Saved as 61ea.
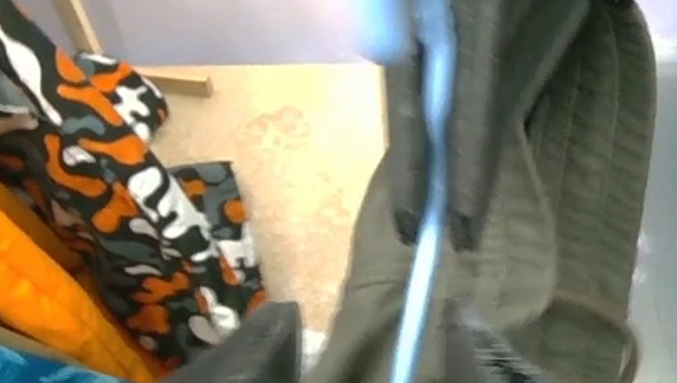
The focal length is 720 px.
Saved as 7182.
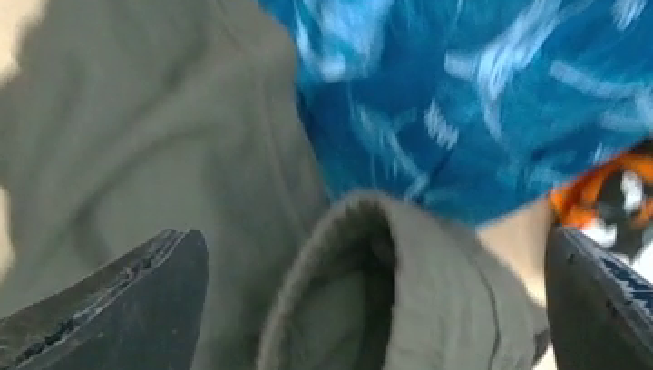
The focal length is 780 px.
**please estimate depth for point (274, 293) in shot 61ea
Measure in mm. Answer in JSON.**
{"value_mm": 649}

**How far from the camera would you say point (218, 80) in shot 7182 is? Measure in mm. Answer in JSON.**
{"value_mm": 303}

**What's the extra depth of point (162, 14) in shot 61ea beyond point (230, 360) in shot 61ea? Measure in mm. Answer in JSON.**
{"value_mm": 755}

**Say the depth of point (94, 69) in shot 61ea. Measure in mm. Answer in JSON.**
{"value_mm": 796}

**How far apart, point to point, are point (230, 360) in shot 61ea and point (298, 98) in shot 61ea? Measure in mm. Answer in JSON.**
{"value_mm": 715}

